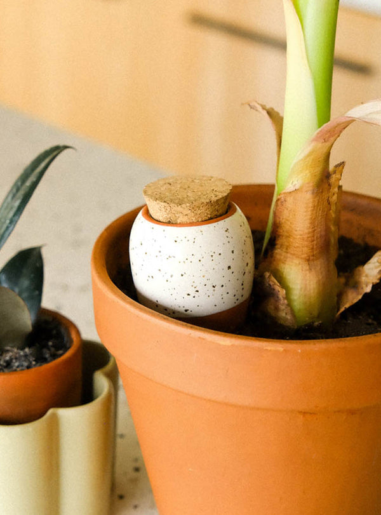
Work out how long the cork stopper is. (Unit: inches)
~1.9 inches

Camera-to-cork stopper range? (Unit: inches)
~22.9 inches

